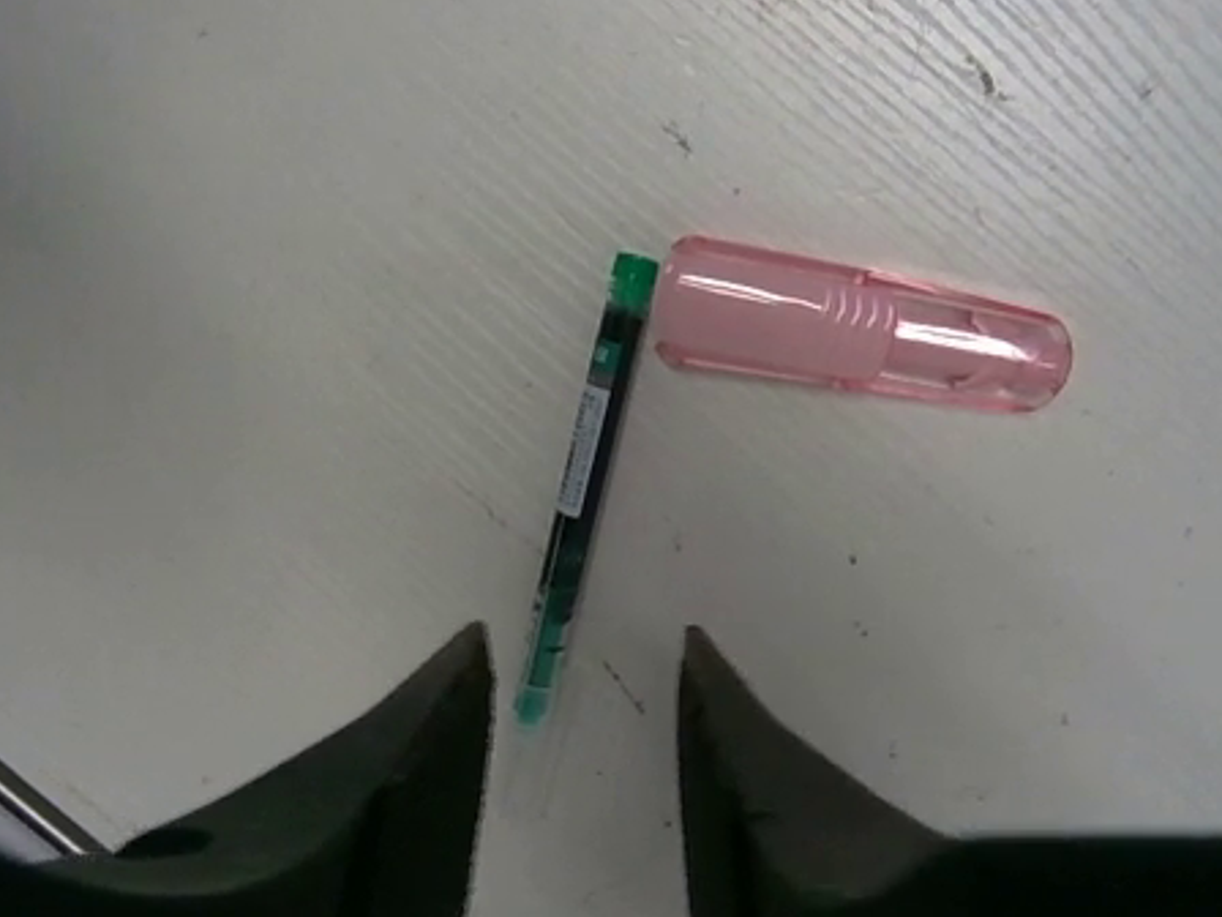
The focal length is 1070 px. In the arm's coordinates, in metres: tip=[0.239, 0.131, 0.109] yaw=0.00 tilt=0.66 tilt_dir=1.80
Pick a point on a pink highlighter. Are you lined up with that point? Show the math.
Pink highlighter: pixel (746, 309)
Going straight down, the gripper lands at: (675, 496)
Offset right in the image ≈ 0.016 m
Offset up in the image ≈ 0.043 m
Image right, in the arm's axes = (cos(yaw), sin(yaw)) = (cos(0.00), sin(0.00)) = (1.000, 0.000)
Image up, in the arm's axes = (-sin(yaw), cos(yaw)) = (0.000, 1.000)
Move = offset right · image right + offset up · image up = 0.016 · (1.000, 0.000) + 0.043 · (0.000, 1.000) = (0.016, 0.043) m
Target = tip + move = (0.239, 0.131) + (0.016, 0.043) = (0.255, 0.174) m
Length of the move = √(0.016² + 0.043²) = 0.046 m
Lined up (within 0.02 m)? 0.046 ≥ 0.02, so no
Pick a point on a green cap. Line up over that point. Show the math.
Green cap: pixel (636, 274)
Going straight down, the gripper lands at: (675, 496)
Offset right in the image ≈ -0.008 m
Offset up in the image ≈ 0.050 m
Image right, in the arm's axes = (cos(yaw), sin(yaw)) = (cos(0.00), sin(0.00)) = (1.000, 0.000)
Image up, in the arm's axes = (-sin(yaw), cos(yaw)) = (0.000, 1.000)
Move = offset right · image right + offset up · image up = -0.008 · (1.000, 0.000) + 0.050 · (0.000, 1.000) = (-0.008, 0.050) m
Target = tip + move = (0.239, 0.131) + (-0.008, 0.050) = (0.231, 0.181) m
Length of the move = √((-0.008)² + 0.050²) = 0.051 m
Lined up already (within 0.02 m)? 0.051 ≥ 0.02, so no
